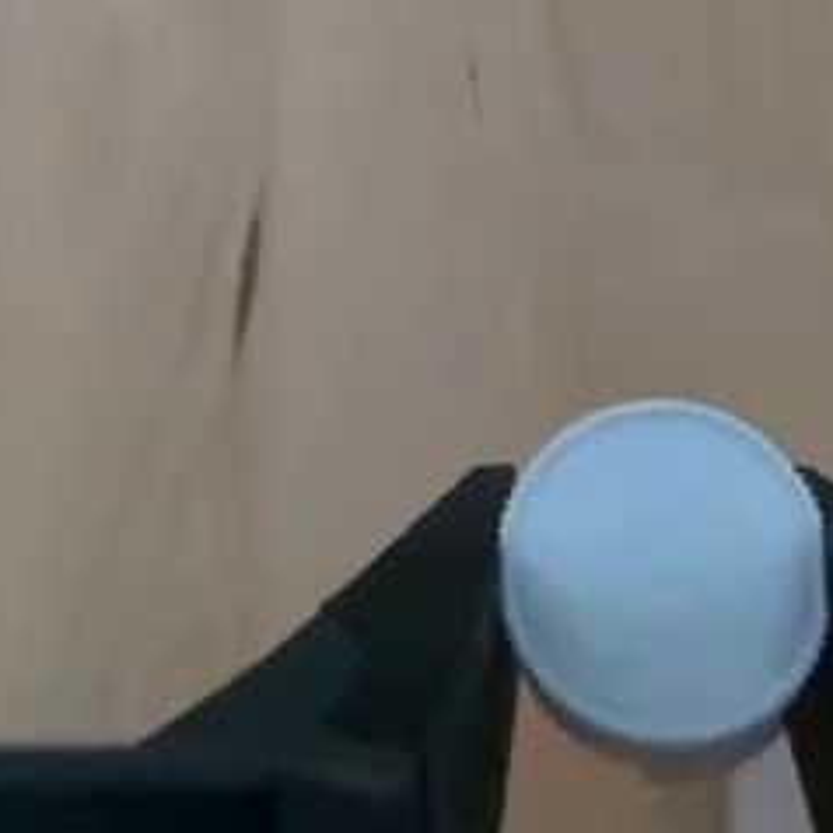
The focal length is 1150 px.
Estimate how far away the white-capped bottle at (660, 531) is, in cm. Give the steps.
Actual span ~ 2.9 cm
Edge pixels: (655, 400), (671, 760)
Span in the image = sqrt((671 - 655)**2 + (760 - 400)**2) = 360 px
Distance from the camera = focal length * actual span / span in the image = 1150 * 2.9 / 360 = 9.3 cm
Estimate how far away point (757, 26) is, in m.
0.206
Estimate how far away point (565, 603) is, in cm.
9.0
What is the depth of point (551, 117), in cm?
19.5
